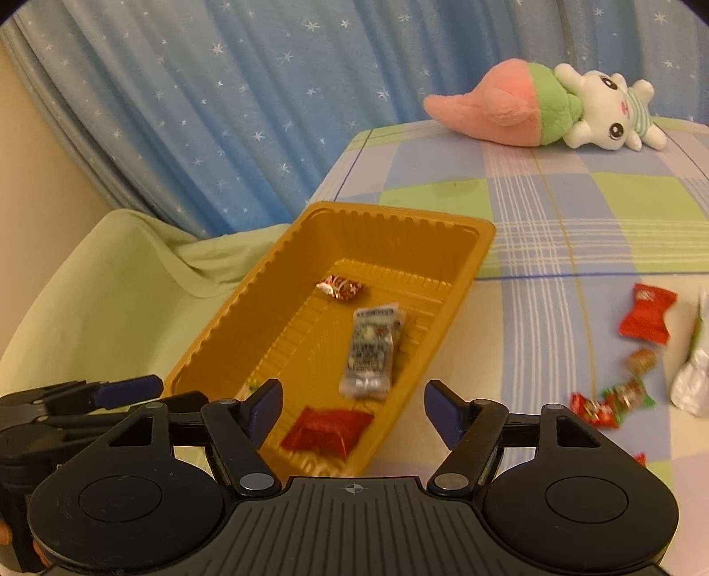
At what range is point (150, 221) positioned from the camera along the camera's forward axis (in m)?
1.00

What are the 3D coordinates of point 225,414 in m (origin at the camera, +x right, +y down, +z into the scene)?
(-0.036, 0.030, 0.085)

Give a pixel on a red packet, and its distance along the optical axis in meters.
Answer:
(326, 432), 0.228 meters

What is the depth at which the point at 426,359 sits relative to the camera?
0.662ft

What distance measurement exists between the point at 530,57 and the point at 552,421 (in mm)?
647

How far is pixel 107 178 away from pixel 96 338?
60.5 centimetres

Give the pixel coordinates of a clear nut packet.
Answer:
[372,352]

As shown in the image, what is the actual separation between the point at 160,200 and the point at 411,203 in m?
1.00

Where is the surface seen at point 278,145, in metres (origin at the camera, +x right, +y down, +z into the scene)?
(-0.195, -0.418, 0.775)

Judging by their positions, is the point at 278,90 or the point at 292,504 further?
the point at 278,90

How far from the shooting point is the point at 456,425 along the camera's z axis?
0.10m

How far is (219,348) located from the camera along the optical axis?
0.31 m

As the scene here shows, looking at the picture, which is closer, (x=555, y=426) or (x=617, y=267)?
(x=555, y=426)

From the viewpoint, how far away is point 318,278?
0.38 meters

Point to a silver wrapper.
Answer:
(691,386)

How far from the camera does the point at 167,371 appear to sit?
931 millimetres

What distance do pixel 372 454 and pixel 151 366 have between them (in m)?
1.08

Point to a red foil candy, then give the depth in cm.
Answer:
[339, 287], 33.6 cm

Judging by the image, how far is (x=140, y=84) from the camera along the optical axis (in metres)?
0.65

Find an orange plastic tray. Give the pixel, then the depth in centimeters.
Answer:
[275,284], 34.3 centimeters

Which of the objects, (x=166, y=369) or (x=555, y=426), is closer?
(x=555, y=426)

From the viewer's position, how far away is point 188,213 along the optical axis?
1.05 m
